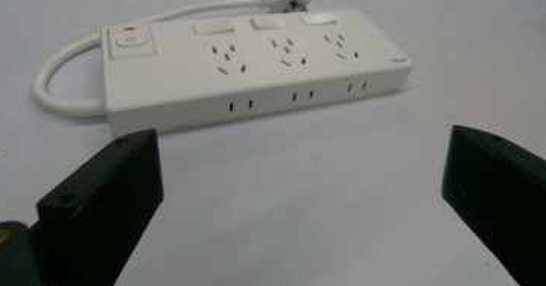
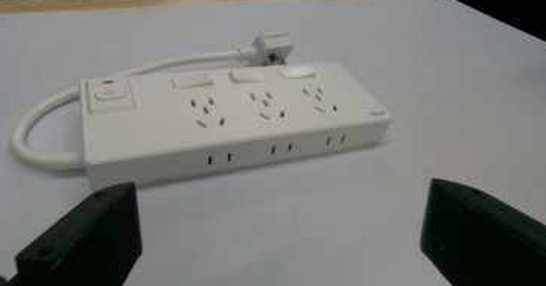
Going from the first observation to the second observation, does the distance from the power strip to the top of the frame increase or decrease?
increase
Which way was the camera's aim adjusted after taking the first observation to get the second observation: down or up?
up
